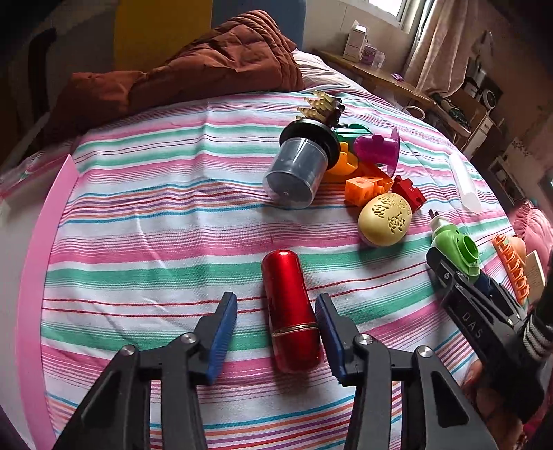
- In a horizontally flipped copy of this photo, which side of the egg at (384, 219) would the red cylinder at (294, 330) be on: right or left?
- Right
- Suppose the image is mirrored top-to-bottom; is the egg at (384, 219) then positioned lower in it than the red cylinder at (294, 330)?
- Yes
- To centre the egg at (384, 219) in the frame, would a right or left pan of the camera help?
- Right
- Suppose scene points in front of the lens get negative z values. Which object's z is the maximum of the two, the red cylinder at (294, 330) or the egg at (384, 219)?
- The red cylinder
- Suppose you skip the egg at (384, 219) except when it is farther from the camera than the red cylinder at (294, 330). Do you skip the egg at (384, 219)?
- No
